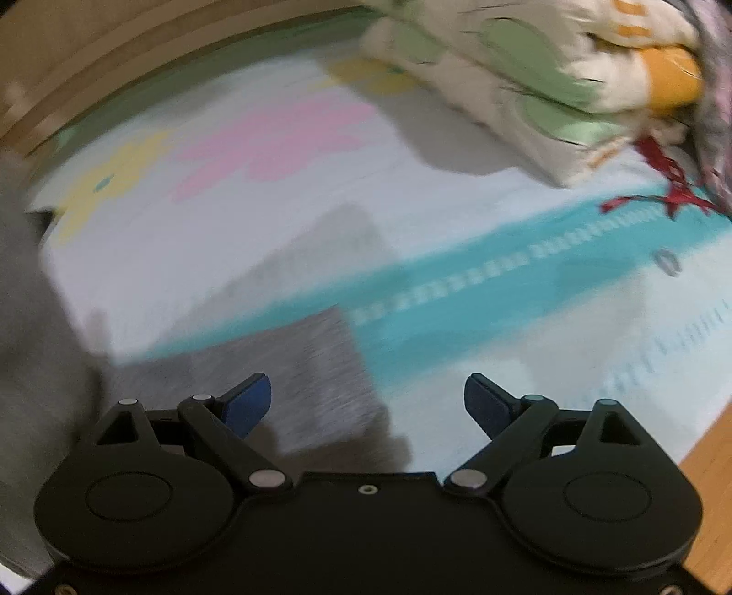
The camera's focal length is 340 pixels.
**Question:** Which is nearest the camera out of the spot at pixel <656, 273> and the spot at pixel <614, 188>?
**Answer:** spot at pixel <656, 273>

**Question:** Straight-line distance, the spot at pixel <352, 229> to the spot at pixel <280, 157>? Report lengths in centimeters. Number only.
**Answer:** 18

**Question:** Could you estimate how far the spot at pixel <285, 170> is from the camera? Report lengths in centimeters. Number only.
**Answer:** 40

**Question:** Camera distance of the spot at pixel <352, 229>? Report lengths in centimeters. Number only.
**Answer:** 34

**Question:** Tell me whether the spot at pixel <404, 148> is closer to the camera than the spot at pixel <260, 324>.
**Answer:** no

